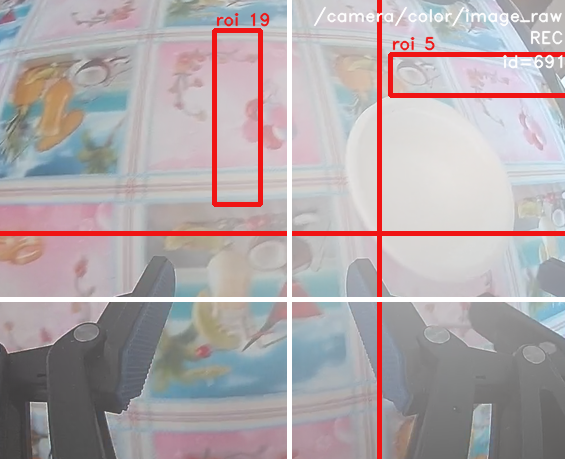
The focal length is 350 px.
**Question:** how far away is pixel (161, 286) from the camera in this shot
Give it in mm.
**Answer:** about 104mm

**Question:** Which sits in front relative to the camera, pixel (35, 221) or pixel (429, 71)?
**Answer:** pixel (35, 221)

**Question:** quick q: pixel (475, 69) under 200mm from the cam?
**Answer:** no

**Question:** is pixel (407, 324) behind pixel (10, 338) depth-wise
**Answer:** no

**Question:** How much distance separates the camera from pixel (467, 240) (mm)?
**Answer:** about 220mm

